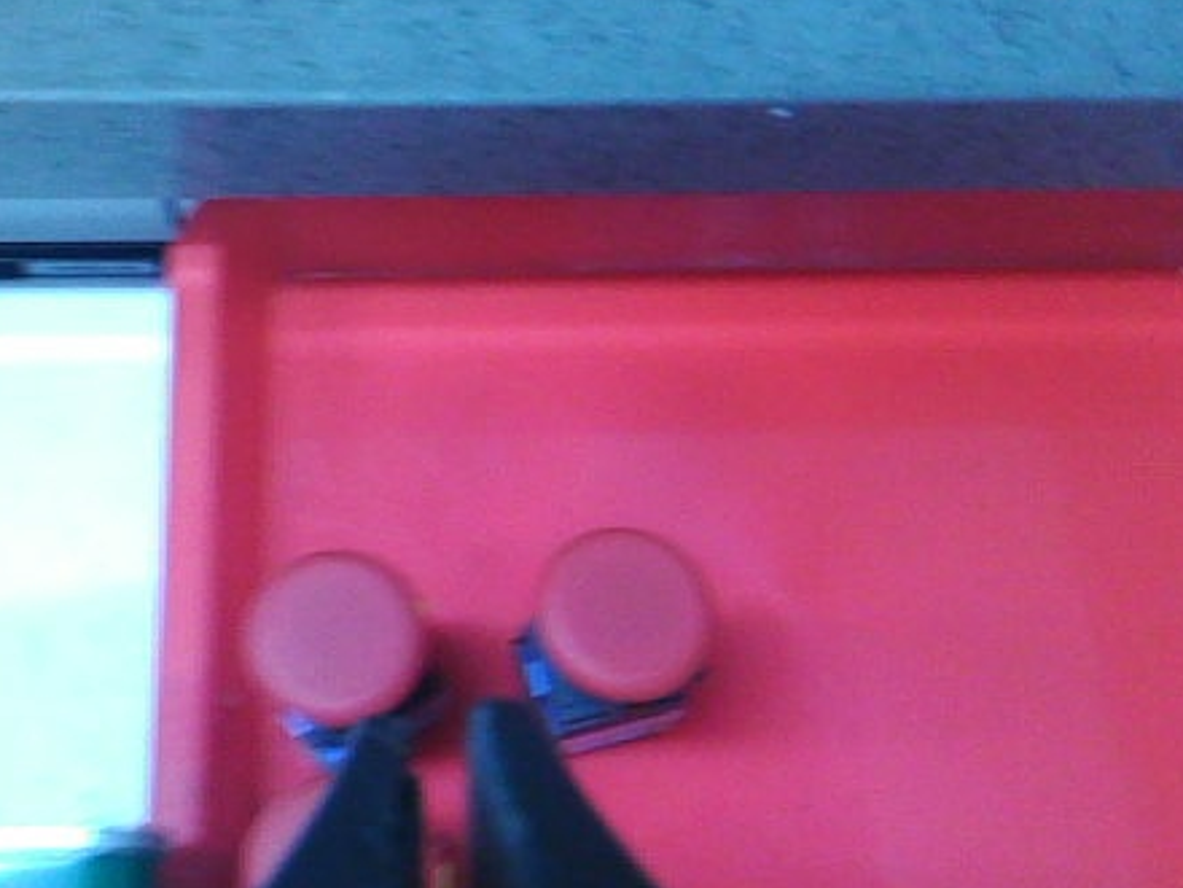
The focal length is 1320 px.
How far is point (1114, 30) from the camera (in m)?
0.323
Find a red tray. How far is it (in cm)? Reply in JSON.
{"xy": [966, 448], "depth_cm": 37.7}
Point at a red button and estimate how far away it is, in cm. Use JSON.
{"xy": [625, 614], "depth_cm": 27.8}
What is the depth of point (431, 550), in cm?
36.2
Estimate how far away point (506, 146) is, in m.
0.327
